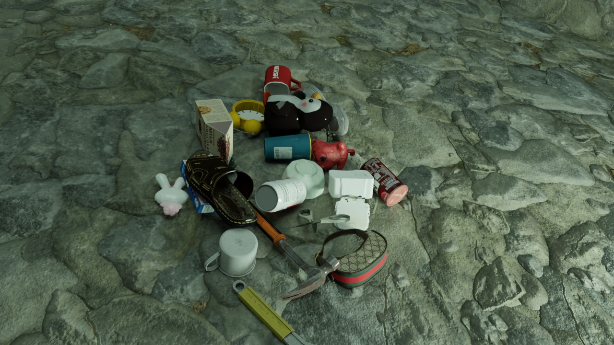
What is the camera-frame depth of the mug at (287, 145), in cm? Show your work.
Opposite edges: (264, 149), (311, 146)
True size parallel to the image plane ≈ 12.9 cm
Apparent size = sqrt((311 - 264)^2 + (149 - 146)^2) = 47 px
Focal length ≈ 440 px
Depth = focal length * true size / apparent size = 440 * 12.9 / 47 = 120.8 cm
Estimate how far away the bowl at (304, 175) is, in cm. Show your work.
Opposite edges: (289, 163), (323, 191)
True size parallel to the image plane ≈ 11.4 cm
Apparent size = sqrt((323 - 289)^2 + (191 - 163)^2) = 44 px
Depth = focal length * true size / apparent size = 440 * 11.4 / 44 = 114.0 cm
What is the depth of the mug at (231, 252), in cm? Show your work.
Opposite edges: (204, 262), (255, 262)
True size parallel to the image plane ≈ 10.7 cm
Apparent size = 255 - 204 = 51 px
Depth = focal length * true size / apparent size = 440 * 10.7 / 51 = 92.3 cm
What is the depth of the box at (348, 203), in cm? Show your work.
Opposite edges: (351, 170), (351, 228)
True size parallel to the image plane ≈ 14.6 cm
Apparent size = 228 - 170 = 58 px
Depth = focal length * true size / apparent size = 440 * 14.6 / 58 = 110.8 cm
